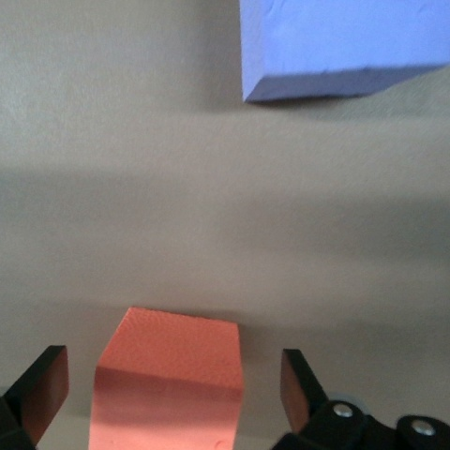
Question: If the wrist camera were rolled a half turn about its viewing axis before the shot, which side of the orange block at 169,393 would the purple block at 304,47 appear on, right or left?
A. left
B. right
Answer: A

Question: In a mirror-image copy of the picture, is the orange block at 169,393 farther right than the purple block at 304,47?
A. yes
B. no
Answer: A

